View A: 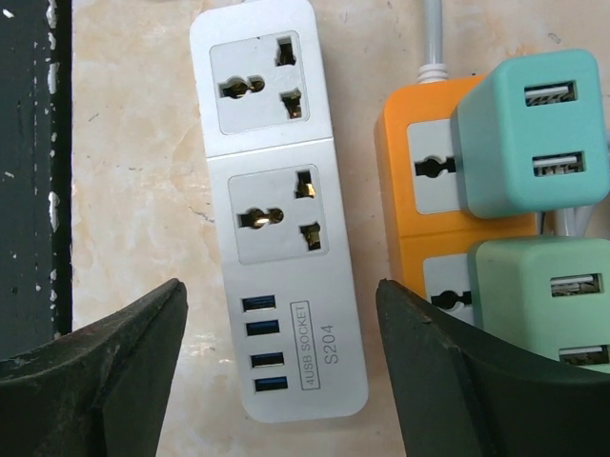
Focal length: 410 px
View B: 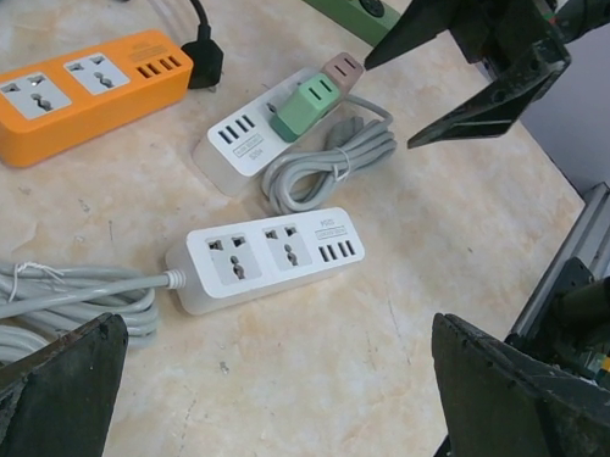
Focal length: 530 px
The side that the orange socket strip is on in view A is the right.
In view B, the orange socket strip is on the left.
